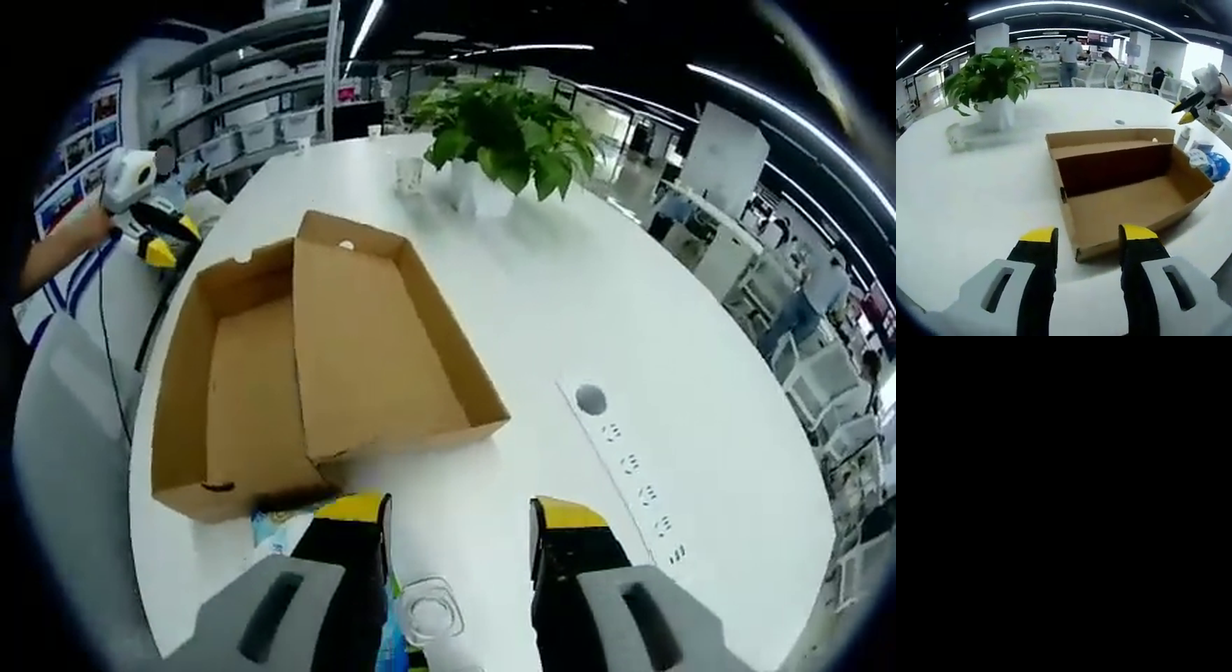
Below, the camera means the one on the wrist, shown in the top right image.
Question: Where along the depth axis is the brown cardboard shoe box at [1129, 203], counting from the camera?
Answer: 27.8 cm

Question: How much distance lies between the brown cardboard shoe box at [1129, 203] and the potted green plant at [991, 77], point to point?
Answer: 49.4 cm

Question: The spot at [979, 254] is how far from the camera?
Answer: 20.7 cm

Question: i need the depth for the spot at [1093, 205]
Answer: 28.1 cm

Question: From this vantage point, how far off is the potted green plant at [991, 77]?
Answer: 34.3 cm

Question: Find the distance between the spot at [1180, 76] and the camera.
Answer: 339.9 cm

Question: Say whether the spot at [1019, 43] is located less than 230 cm from the camera that shot this. Write 1 for yes and 0 for no.
Answer: 0

Question: Which is farther from the spot the photo was taken from, the spot at [1003, 94] or the spot at [1204, 200]?
Answer: The spot at [1003, 94]

